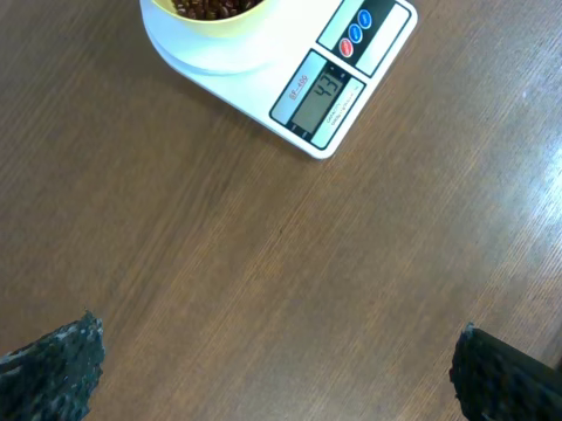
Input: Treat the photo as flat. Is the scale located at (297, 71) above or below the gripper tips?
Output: Above
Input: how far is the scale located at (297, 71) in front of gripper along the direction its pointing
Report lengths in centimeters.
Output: 26.3 cm
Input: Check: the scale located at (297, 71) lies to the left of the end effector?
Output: No
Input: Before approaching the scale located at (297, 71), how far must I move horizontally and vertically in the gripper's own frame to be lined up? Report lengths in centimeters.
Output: Right: 1.2 cm, then up: 3.7 cm
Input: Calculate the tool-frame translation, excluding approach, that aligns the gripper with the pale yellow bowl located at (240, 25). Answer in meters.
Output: Left: 0.032 m, then up: 0.072 m
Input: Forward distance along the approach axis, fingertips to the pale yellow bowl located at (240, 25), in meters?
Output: 0.239 m
